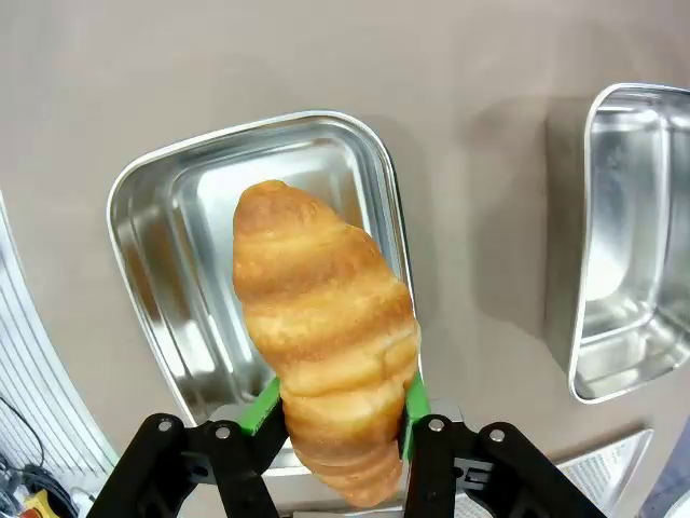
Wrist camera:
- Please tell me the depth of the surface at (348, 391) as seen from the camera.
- ~10.8 cm
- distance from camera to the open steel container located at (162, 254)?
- ~19.3 cm
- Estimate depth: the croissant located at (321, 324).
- ~10.5 cm
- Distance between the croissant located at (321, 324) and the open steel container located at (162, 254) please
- ~12.9 cm
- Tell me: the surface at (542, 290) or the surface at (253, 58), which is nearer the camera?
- the surface at (253, 58)
